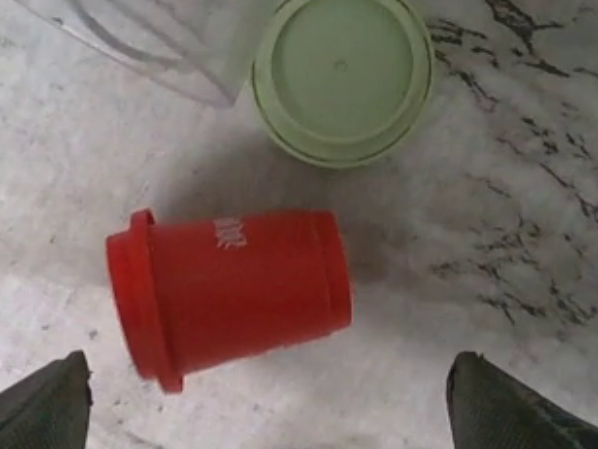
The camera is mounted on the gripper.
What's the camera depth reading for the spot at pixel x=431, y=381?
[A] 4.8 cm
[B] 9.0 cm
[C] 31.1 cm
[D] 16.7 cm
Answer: [D]
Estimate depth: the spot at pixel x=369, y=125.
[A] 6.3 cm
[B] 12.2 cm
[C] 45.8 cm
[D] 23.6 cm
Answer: [B]
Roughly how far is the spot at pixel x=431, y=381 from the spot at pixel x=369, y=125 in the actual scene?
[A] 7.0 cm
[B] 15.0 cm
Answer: [A]
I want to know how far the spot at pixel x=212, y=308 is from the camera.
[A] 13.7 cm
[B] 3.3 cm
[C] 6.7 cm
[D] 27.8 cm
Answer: [A]
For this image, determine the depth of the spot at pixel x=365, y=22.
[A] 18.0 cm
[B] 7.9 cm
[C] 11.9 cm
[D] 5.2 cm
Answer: [C]
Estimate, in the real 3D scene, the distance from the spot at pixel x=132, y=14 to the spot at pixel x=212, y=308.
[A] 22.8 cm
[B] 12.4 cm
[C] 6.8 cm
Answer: [C]
